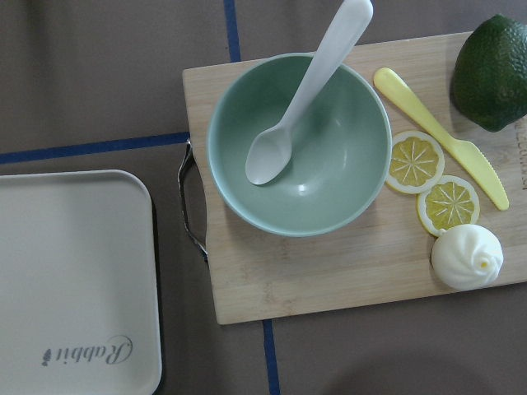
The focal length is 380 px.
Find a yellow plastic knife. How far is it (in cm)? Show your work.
Location: (389, 82)
Edges: (378, 70), (507, 197)
Apparent span = sqrt((507 - 378)**2 + (197 - 70)**2) = 181 px
Actual span ~ 16.8 cm
Distance from the camera = focal length * actual span / apparent span = 380 * 16.8 / 181 = 35.3 cm
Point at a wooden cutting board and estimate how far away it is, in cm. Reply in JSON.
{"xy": [372, 261], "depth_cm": 35.3}
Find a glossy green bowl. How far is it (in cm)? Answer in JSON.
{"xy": [333, 176], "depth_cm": 32.1}
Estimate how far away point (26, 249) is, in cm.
36.4
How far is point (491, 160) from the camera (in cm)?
35.3
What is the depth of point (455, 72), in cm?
33.3
